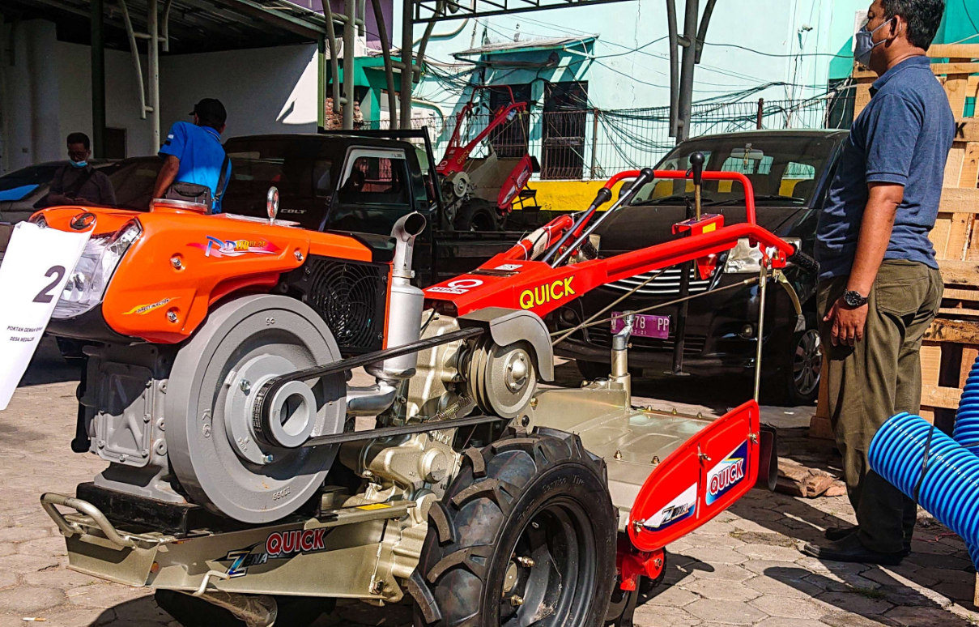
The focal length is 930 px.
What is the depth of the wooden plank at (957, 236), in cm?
505.5
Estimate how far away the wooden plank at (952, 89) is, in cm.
514.8
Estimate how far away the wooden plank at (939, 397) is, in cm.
496.1
